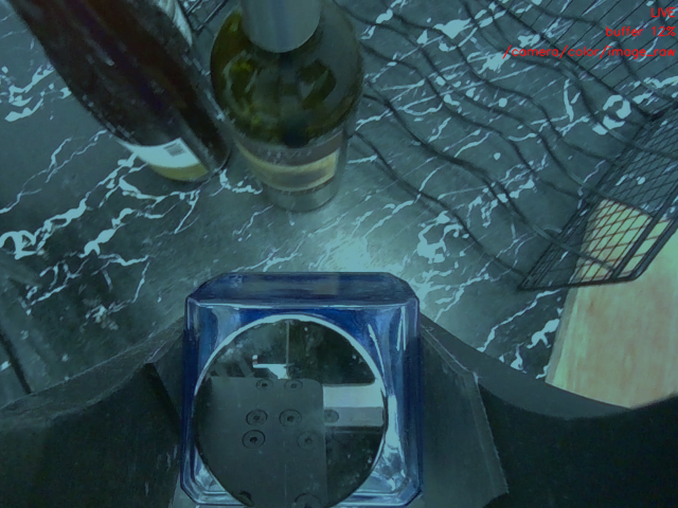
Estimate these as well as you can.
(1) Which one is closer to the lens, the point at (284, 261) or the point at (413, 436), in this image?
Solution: point at (413, 436)
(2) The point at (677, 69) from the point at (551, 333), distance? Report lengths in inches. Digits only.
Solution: 10.4
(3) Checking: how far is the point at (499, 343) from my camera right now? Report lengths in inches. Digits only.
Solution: 15.4
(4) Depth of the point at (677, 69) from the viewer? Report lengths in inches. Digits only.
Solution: 16.7
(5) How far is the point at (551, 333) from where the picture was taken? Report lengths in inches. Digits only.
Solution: 15.6
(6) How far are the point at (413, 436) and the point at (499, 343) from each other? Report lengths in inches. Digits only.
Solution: 11.7
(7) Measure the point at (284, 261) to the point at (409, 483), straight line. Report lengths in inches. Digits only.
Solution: 11.3
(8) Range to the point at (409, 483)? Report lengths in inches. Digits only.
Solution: 4.6
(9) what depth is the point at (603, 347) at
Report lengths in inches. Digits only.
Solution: 15.1
